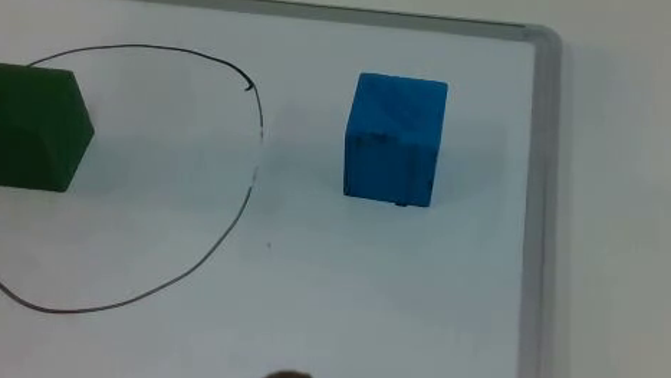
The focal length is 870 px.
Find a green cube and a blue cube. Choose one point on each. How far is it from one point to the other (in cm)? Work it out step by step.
Green cube: pixel (22, 128), depth ≈ 45.9 cm
Blue cube: pixel (395, 137), depth ≈ 45.5 cm
Difference in the image plane ≈ 19.4 cm
Depth difference = 45.9 − 45.5 = 0.4 cm
Straight-line distance = √(difference in the image plane² + depth difference²) = √(19.4² + 0.4²) = 19.4 cm
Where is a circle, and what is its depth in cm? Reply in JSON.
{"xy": [239, 203], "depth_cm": 49.4}
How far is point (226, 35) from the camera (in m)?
0.592
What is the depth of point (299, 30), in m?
0.596
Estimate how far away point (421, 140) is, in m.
0.454
